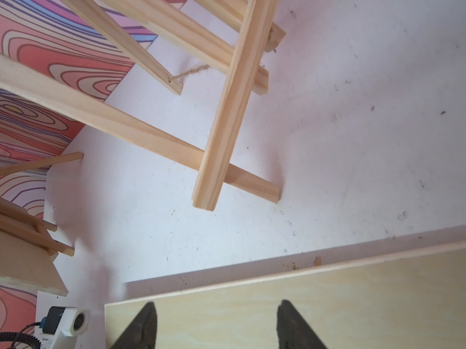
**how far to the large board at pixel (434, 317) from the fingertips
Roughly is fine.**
13 cm.

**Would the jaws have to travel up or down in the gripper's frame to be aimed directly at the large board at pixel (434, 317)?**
Down.

